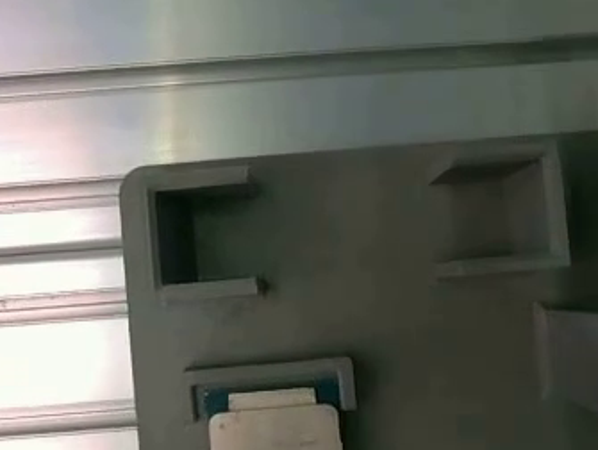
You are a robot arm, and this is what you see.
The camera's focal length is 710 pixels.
how far away is the spot at (x=332, y=186) from the camera in this shot
Tell me briefly.

24.7 cm from the camera.

Range to the spot at (x=40, y=18)? Tell me briefly.

The spot at (x=40, y=18) sits about 25.7 cm away.

Work out how far the spot at (x=168, y=356) is from the spot at (x=40, y=18). Tell me briefly.

Roughly 12.9 cm.

How much is the distance from the spot at (x=493, y=368) to the spot at (x=306, y=381)? Tell me briefly.

approx 6.7 cm

Report the depth value at the spot at (x=59, y=220). Tell me briefly.

Roughly 25.3 cm.

How far away from the viewer does the spot at (x=306, y=381) sit? Tell me briefly.

The spot at (x=306, y=381) sits about 23.2 cm away.

distance camera the spot at (x=320, y=408)
Tell me briefly.

Roughly 22.8 cm.

How far from the spot at (x=59, y=220) is the spot at (x=332, y=186)? Tell me briefly.

It's about 9.8 cm.

